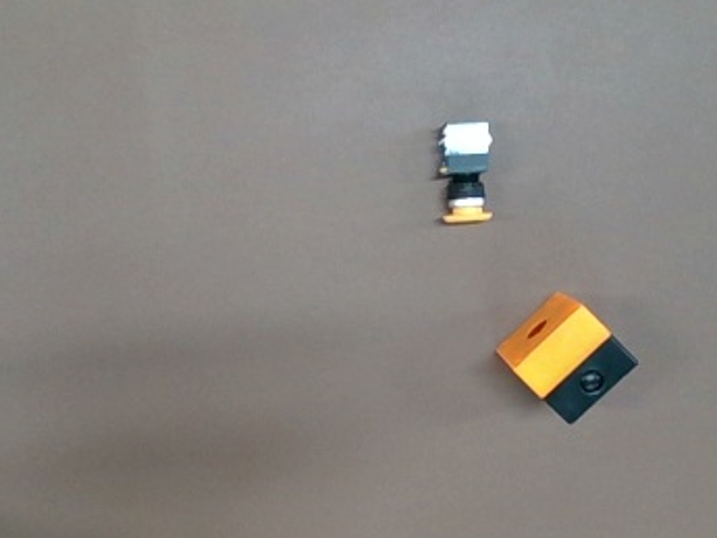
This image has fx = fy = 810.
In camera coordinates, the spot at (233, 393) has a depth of 69.2 cm.
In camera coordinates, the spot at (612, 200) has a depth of 68.0 cm.
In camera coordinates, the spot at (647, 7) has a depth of 66.3 cm.
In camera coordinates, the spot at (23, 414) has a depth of 69.1 cm.
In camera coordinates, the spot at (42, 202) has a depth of 67.1 cm.
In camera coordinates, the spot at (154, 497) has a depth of 70.2 cm.
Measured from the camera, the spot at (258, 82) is 66.3 cm away.
